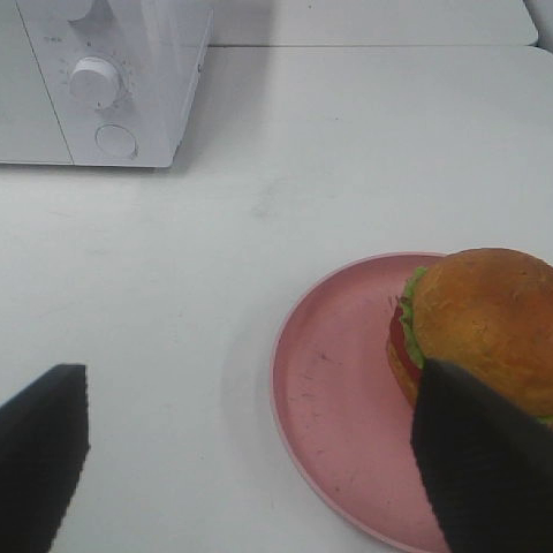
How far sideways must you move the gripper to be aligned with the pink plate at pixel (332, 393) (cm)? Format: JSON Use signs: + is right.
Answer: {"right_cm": 5.9}
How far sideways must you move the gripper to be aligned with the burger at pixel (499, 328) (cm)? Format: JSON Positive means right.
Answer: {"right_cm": 13.5}
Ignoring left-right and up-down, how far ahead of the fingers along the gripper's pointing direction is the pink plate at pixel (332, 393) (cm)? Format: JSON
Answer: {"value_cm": 22.8}
